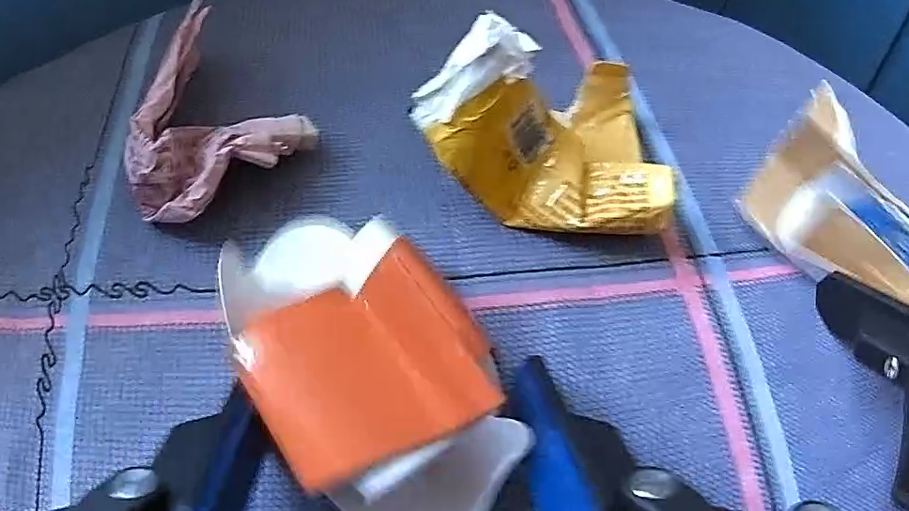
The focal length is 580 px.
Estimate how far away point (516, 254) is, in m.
0.148
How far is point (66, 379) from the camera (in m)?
0.128
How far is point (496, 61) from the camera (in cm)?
13.2
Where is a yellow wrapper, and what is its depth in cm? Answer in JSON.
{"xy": [544, 170], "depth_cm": 14.8}
